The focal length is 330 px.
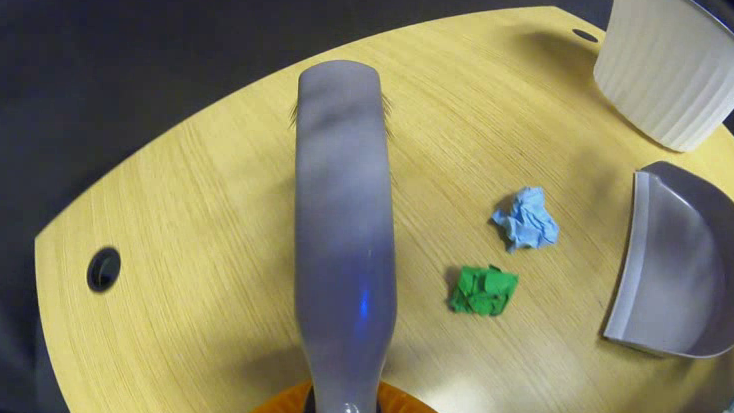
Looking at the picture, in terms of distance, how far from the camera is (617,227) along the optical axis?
188 mm

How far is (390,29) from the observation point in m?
0.338

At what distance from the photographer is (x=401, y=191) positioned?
212 millimetres

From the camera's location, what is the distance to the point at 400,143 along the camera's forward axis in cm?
23.4

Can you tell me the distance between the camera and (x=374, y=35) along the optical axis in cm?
33.3

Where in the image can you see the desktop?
(203, 204)
